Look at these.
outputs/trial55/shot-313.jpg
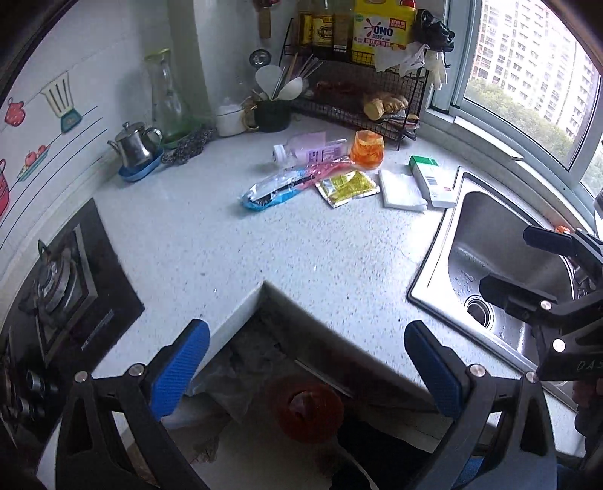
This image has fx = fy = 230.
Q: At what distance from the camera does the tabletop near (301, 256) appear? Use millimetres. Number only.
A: 293
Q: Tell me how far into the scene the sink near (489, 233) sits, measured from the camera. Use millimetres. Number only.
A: 455
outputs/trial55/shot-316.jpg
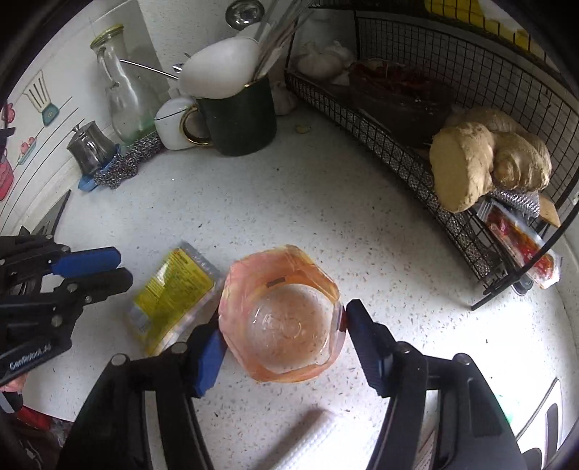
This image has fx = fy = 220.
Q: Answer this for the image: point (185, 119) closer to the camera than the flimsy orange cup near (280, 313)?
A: no
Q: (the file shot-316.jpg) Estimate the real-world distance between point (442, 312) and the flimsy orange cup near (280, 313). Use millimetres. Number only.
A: 117
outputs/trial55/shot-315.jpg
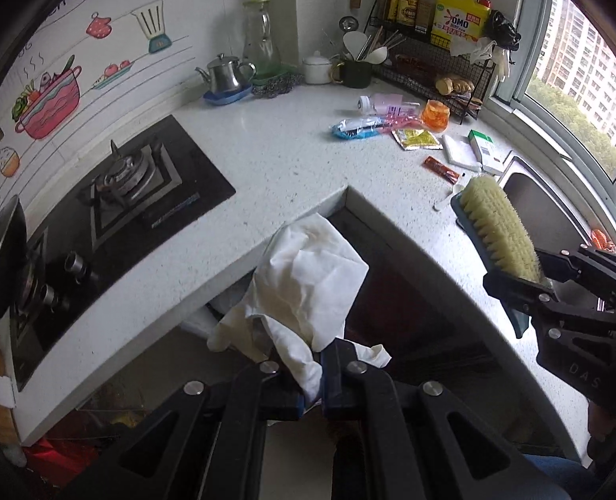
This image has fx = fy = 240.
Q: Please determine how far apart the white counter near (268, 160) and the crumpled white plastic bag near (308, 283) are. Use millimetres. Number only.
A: 330
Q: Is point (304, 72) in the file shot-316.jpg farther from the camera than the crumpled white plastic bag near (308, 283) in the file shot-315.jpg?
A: yes
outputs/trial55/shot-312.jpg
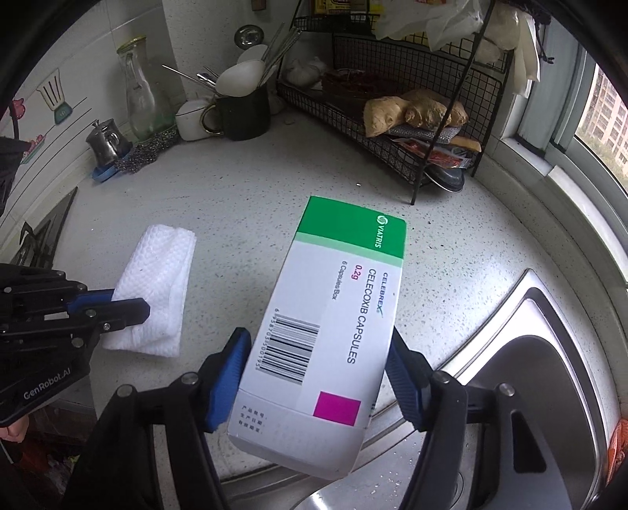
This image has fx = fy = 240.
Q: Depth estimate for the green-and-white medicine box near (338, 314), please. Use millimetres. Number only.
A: 99
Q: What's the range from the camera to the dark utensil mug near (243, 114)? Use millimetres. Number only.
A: 310
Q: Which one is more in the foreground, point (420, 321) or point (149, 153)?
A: point (420, 321)
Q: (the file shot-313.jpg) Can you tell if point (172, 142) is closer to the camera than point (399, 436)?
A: yes
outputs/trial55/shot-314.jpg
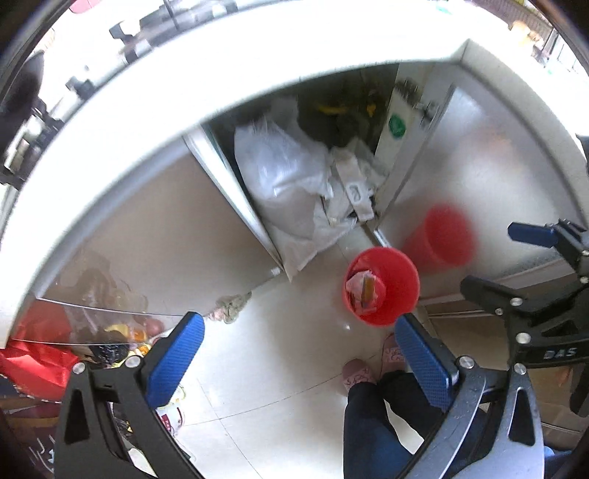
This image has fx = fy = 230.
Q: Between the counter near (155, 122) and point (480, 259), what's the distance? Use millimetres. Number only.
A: 526
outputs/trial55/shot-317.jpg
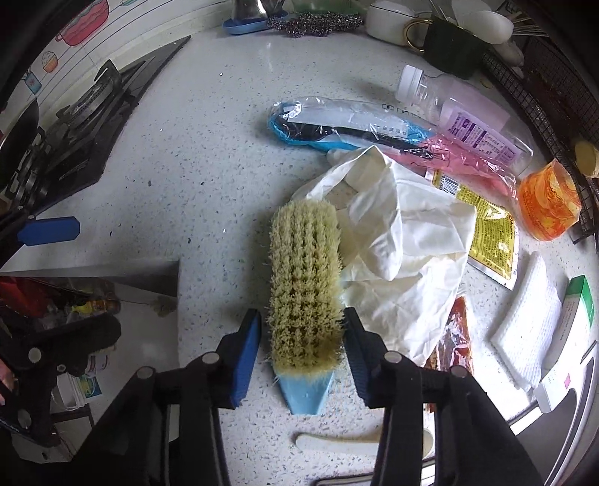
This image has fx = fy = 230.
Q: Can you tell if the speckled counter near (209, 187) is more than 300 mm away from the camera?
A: no
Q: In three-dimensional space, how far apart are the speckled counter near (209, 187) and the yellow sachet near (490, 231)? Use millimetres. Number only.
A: 221
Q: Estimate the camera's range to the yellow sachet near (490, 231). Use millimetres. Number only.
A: 130
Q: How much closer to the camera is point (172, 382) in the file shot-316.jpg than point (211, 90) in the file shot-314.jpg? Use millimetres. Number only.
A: 67
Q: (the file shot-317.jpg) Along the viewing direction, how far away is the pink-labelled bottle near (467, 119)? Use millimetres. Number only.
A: 123
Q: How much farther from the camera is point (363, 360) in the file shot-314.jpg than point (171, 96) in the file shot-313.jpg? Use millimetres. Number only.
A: 356
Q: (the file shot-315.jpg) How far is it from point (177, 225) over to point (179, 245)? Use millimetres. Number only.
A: 34
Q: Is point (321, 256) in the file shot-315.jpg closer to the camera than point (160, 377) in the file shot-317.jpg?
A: no
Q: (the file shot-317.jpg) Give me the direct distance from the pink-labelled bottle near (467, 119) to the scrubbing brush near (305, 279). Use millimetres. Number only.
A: 184
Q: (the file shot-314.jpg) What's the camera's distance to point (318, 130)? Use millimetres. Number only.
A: 509
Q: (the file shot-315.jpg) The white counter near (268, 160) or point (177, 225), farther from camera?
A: white counter near (268, 160)
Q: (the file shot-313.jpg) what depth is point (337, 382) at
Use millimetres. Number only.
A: 740
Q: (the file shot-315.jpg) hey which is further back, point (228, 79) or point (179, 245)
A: point (228, 79)
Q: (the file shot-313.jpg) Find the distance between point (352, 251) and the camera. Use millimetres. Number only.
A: 297
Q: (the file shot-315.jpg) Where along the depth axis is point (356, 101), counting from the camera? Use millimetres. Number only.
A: 495
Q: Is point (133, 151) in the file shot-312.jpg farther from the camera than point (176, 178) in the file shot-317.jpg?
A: yes
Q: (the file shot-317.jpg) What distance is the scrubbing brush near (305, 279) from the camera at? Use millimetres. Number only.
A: 107
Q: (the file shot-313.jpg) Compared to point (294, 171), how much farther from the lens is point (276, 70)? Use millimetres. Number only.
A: 86
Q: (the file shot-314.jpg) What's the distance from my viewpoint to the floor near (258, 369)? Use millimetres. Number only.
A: 756
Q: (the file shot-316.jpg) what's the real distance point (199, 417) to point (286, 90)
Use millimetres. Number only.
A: 396
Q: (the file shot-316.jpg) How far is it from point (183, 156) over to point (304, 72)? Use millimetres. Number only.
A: 212
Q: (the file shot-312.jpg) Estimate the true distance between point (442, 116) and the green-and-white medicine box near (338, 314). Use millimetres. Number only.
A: 241
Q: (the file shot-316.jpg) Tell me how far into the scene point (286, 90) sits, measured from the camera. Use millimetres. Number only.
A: 270
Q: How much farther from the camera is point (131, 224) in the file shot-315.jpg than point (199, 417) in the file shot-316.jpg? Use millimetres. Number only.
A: 211
